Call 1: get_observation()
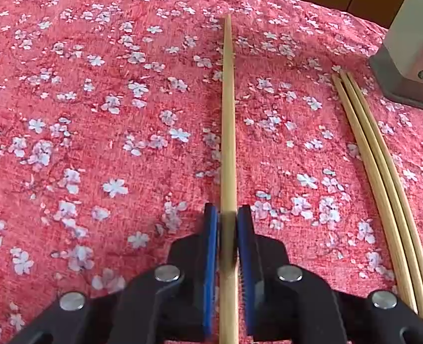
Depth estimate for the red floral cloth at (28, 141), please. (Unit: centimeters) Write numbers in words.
fourteen centimetres
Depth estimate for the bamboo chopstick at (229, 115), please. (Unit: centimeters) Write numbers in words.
sixteen centimetres
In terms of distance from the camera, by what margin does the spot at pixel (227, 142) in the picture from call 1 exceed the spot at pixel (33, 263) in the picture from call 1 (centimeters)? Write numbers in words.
four centimetres
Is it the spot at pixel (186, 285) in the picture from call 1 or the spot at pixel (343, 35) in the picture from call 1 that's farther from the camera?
the spot at pixel (343, 35) in the picture from call 1
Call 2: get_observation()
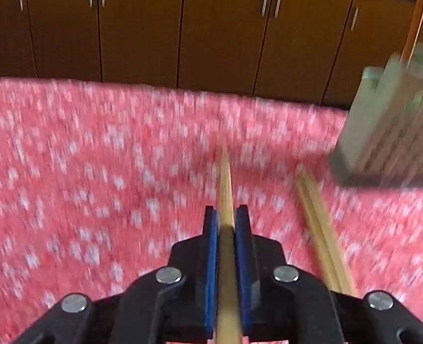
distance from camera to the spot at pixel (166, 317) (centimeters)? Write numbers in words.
seven centimetres
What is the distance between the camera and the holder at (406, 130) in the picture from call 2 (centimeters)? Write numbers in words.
twenty-four centimetres
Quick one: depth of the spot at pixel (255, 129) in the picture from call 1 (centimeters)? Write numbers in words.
seventeen centimetres
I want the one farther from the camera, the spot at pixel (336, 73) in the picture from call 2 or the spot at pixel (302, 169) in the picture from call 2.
the spot at pixel (336, 73) in the picture from call 2
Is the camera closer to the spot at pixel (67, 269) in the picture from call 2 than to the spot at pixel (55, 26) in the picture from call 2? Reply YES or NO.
YES
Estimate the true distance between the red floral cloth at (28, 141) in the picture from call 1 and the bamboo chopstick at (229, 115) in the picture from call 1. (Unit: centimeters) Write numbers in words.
eleven centimetres
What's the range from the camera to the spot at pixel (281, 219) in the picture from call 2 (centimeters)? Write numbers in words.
twenty-six centimetres
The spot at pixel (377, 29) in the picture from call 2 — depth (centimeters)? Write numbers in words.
one hundred twenty-two centimetres
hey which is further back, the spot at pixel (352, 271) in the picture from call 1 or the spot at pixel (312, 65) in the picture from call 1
the spot at pixel (312, 65) in the picture from call 1
